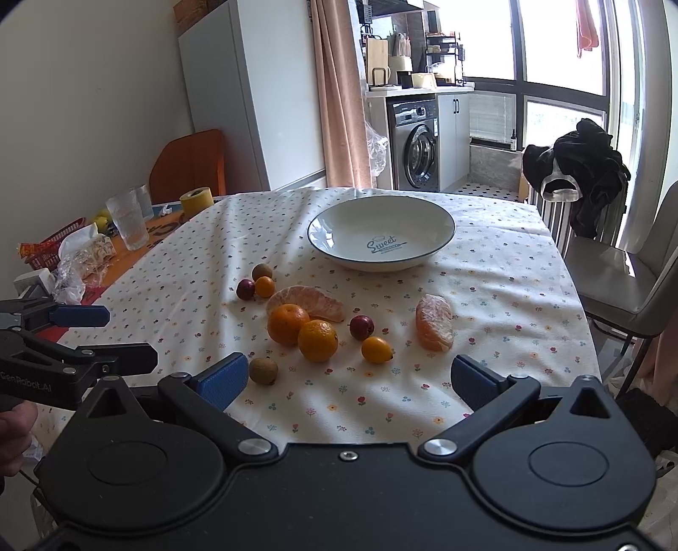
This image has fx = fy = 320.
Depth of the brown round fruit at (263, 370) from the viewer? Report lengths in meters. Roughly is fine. 0.27 meters.
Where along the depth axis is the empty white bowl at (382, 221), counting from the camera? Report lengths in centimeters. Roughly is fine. 50 centimeters.
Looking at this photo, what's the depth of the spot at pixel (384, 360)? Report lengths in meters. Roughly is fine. 0.28 meters.
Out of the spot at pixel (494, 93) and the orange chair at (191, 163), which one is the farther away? The spot at pixel (494, 93).
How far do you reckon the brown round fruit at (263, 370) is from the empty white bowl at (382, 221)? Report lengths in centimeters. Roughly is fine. 32 centimeters.
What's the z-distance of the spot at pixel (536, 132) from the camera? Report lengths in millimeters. 2215 millimeters.
